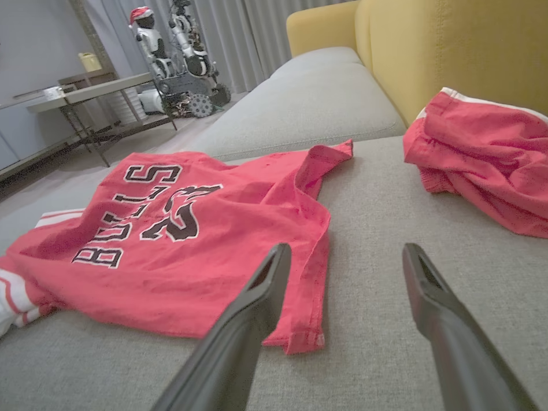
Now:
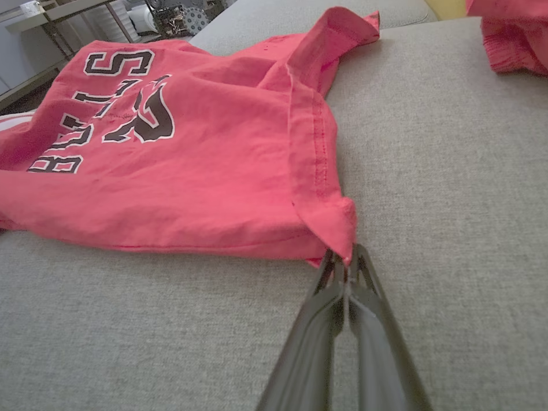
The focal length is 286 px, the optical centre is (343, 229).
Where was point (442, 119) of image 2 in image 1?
[391, 228]
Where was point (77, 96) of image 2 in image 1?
[116, 198]
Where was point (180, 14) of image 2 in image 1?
[186, 99]
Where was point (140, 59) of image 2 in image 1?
[170, 171]
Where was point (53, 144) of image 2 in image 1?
[95, 237]
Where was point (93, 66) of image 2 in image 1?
[132, 175]
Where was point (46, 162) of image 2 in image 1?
[90, 253]
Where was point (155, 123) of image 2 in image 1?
[183, 225]
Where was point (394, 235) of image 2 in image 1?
[355, 315]
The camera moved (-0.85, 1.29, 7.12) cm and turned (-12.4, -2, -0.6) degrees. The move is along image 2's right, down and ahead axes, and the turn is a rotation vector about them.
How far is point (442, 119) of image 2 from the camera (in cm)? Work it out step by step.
In image 1: (391, 228)
Lens distortion: small
Without the rotation = (391, 228) rotated by (12.4, 2, 0.6) degrees = (403, 165)
Shift in y = 165 - 119 = 46 px
Pixels from centre = 165 - 229 = -64 px
Depth = (focal length × move down - pixels from centre × move ahead) / shift = (286 × 1.29 - (-64) × 7.12) / 46 = (368.94 - (-455.68)) / 46 = 824.62 / 46 = 17.9 cm
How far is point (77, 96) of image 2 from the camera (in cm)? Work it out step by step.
In image 1: (116, 198)
Lens distortion: too large to triangulate
Depth by eye ≈ 25.9 cm
